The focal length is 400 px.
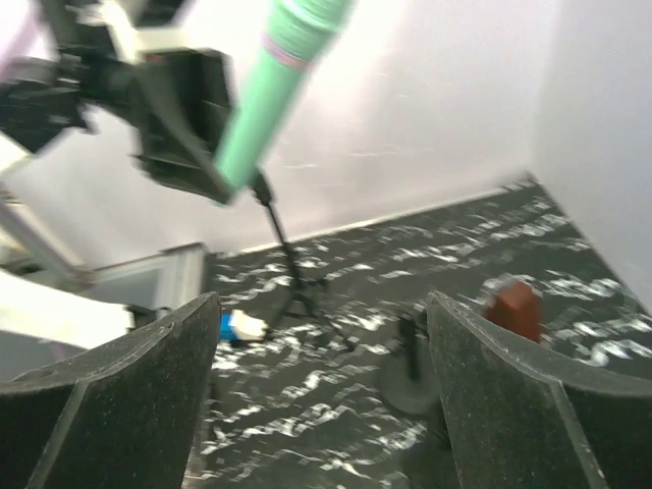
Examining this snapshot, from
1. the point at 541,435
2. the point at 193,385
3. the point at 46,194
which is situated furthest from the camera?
the point at 46,194

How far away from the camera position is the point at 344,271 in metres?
0.772

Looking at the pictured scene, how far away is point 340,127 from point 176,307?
0.474 m

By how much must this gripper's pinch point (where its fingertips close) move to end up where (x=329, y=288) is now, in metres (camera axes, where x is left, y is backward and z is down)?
(-0.007, -0.603, 0.056)

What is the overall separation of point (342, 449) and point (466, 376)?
512 millimetres

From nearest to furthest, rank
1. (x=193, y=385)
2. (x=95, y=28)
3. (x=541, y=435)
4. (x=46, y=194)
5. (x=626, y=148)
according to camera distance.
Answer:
(x=541, y=435)
(x=193, y=385)
(x=95, y=28)
(x=626, y=148)
(x=46, y=194)

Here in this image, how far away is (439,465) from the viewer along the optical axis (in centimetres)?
50.5

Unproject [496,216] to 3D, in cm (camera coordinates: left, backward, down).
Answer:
(-34.0, -79.5, -6.4)

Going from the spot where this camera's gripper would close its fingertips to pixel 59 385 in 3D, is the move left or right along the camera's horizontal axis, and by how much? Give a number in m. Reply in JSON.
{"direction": "left", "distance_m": 0.042}

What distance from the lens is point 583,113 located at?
2.161 feet

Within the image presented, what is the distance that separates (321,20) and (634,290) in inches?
26.30

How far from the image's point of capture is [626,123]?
57.6 centimetres

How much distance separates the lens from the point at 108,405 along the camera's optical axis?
7.3 centimetres

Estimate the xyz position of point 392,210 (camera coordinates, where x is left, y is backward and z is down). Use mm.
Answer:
(-147, -889, -85)

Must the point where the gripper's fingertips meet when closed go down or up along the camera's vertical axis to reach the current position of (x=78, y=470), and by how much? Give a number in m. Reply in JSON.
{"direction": "down", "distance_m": 0.018}

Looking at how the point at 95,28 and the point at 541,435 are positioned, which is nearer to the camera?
the point at 541,435

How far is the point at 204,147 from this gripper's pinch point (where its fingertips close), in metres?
0.277

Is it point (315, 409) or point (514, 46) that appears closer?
point (315, 409)

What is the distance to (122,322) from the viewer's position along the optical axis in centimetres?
56.8

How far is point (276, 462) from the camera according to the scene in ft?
1.840

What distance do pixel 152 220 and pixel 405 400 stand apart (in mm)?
616

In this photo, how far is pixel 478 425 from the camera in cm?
9.9

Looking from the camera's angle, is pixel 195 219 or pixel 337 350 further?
pixel 195 219

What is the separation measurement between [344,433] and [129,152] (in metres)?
0.604

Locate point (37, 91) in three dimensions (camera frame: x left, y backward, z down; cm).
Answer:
(24.6, -33.5, -13.4)

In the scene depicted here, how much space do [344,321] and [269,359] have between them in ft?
0.470

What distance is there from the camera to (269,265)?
2.692 feet
